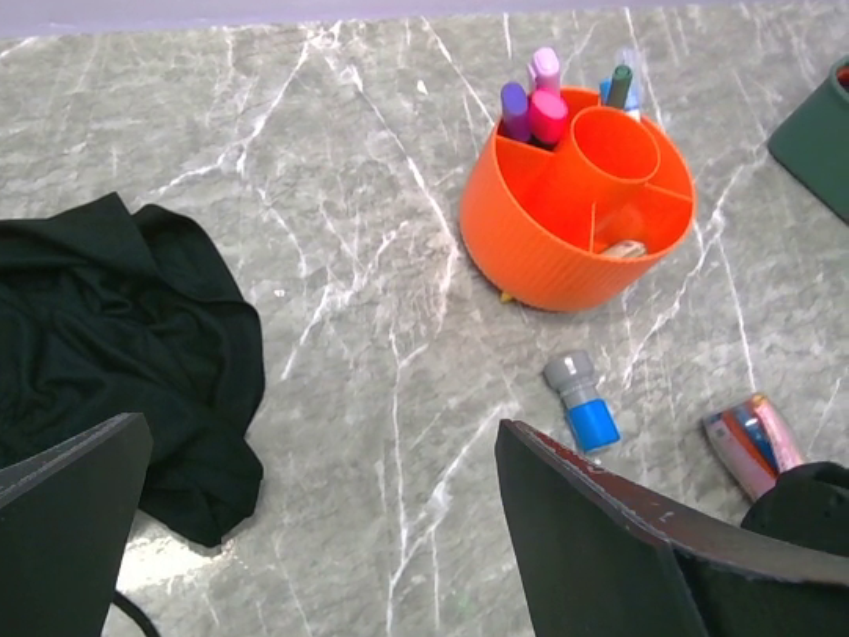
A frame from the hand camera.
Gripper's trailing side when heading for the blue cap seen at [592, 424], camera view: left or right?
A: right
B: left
B
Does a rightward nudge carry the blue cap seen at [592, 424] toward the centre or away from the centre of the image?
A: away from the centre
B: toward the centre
A
